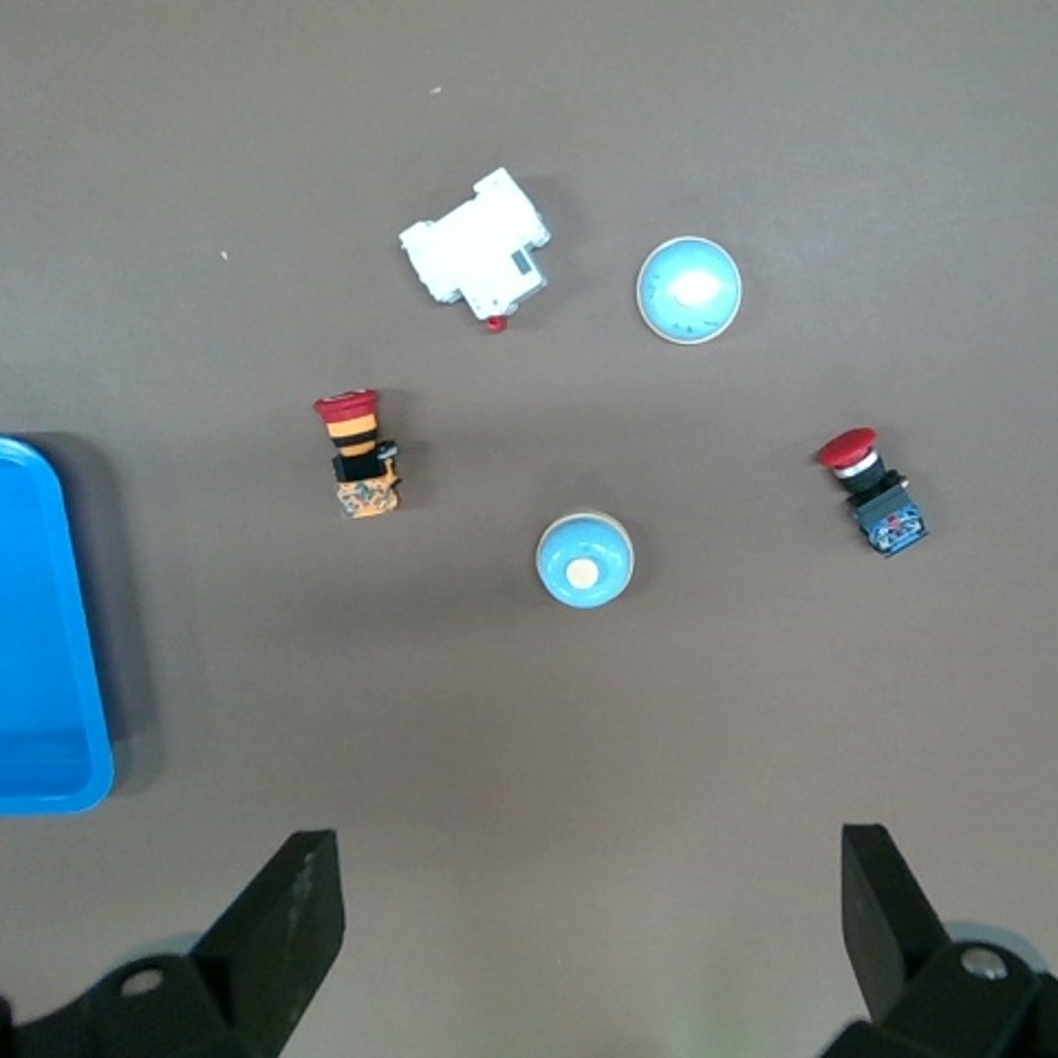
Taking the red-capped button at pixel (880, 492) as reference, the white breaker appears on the left side in the photo.
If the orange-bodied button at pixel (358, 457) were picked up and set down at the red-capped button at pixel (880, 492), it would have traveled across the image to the right.
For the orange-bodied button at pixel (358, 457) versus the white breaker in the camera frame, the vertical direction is down.
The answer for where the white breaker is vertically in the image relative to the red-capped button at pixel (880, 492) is up.
